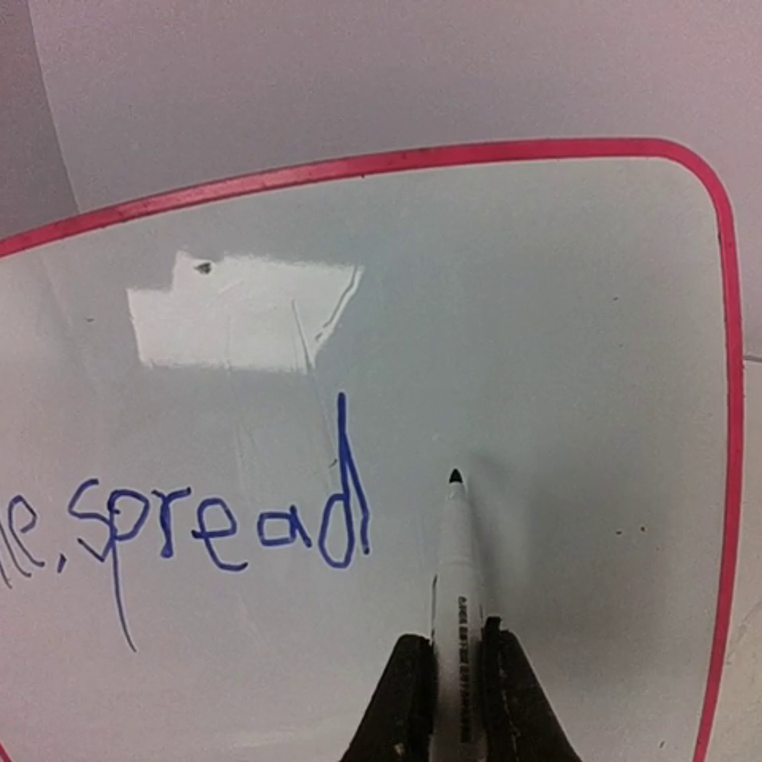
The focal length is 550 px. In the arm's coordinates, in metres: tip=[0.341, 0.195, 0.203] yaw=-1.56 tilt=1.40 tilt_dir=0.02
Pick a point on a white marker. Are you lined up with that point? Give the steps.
White marker: at (459, 738)
Spot straight below the gripper: (465, 656)
Error right in the picture ~ 0.000 m
Error up in the picture ~ -0.020 m
Picture right, in the arm's axes = (cos(yaw), sin(yaw)) = (cos(-1.56), sin(-1.56)) = (0.011, -1.000)
Picture up, in the arm's axes = (-sin(yaw), cos(yaw)) = (1.000, 0.011)
Move = error right * picture right + error up * picture up = 0.000 * (0.011, -1.000) + (-0.020) * (1.000, 0.011) = (-0.020, 0.000) m
Target = tip + move = (0.341, 0.195) + (-0.020, 0.000) = (0.321, 0.195) m
Length of the move = sqrt((-0.020)**2 + 0.000**2) = 0.02000 m
Lined up (within 0.02 m)? 0.02000 >= 0.02, so no
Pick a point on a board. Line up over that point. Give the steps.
Board: at (227, 384)
Spot straight below the gripper: (465, 656)
Error right in the picture ~ -0.067 m
Error up in the picture ~ 0.076 m
Picture right, in the arm's axes = (cos(yaw), sin(yaw)) = (cos(-1.56), sin(-1.56)) = (0.011, -1.000)
Picture up, in the arm's axes = (-sin(yaw), cos(yaw)) = (1.000, 0.011)
Move = error right * picture right + error up * picture up = -0.067 * (0.011, -1.000) + 0.076 * (1.000, 0.011) = (0.075, 0.068) m
Target = tip + move = (0.341, 0.195) + (0.075, 0.068) = (0.416, 0.263) m
Length of the move = sqrt(0.075**2 + 0.068**2) = 0.101 m
Lined up already (within 0.02 m)? 0.101 >= 0.02, so no
